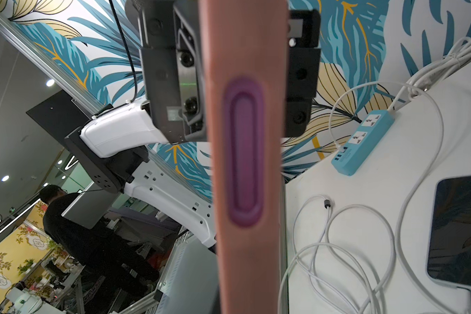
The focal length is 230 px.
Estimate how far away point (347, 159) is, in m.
0.52
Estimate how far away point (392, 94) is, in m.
0.60
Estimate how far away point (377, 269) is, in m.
0.35
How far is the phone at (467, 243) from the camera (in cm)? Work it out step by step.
True size ≈ 14.5 cm
Endpoints: (467, 176), (467, 288)
Size in pixels = 288 - 176 = 112 px
Distance = focal length * true size / size in pixels = 230 * 14.5 / 112 = 29.8 cm
